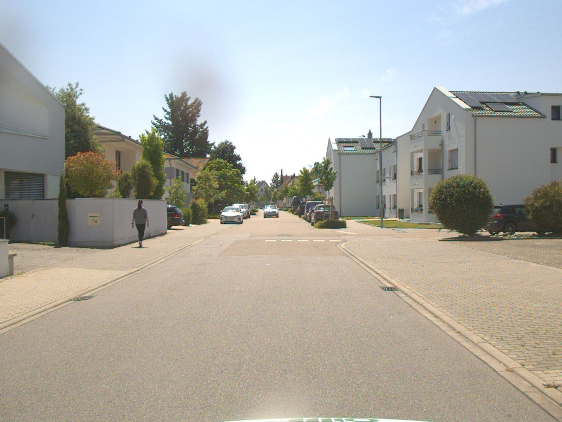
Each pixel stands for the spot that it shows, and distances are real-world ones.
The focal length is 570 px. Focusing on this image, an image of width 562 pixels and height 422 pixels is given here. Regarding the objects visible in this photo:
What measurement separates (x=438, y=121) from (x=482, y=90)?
4124 millimetres

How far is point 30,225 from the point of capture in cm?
2240

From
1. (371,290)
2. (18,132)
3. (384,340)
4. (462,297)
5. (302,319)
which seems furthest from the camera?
(18,132)

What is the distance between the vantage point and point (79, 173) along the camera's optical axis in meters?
24.3

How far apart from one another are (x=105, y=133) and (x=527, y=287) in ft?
107

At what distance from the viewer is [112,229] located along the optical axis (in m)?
21.7

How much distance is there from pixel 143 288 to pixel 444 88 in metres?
37.6

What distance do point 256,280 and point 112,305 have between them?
3310 millimetres

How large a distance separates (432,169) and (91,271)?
1449 inches

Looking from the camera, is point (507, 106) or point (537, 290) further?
point (507, 106)

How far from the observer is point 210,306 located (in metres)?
8.88

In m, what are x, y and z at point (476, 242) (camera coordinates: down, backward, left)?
(1.12, -20.87, -7.27)

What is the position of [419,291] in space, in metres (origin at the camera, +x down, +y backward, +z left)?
(1.37, -10.12, -2.50)

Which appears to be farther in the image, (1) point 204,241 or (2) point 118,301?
(1) point 204,241

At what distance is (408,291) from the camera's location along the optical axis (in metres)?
10.2

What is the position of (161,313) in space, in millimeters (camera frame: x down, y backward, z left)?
(1449, -8518, 1775)

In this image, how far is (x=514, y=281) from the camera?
1091cm

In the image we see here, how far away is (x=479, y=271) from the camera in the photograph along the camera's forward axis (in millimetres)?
12664

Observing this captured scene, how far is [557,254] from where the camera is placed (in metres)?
15.4

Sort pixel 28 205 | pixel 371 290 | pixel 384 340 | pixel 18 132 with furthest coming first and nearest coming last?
pixel 18 132 → pixel 28 205 → pixel 371 290 → pixel 384 340

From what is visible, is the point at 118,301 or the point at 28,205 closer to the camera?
the point at 118,301

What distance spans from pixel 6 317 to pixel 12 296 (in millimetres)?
2074

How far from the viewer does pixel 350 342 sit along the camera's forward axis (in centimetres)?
653
